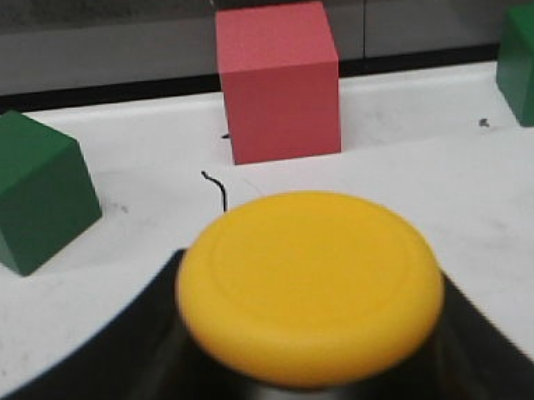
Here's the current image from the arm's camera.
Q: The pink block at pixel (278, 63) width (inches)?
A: 2.2 in
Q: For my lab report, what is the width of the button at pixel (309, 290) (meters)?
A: 0.037 m
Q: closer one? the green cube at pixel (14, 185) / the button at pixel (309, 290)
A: the button
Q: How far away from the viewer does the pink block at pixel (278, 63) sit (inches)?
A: 13.2 in
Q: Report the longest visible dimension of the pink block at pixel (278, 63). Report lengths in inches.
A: 3.3 in
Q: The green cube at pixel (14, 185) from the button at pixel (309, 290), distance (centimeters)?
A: 24.0 cm
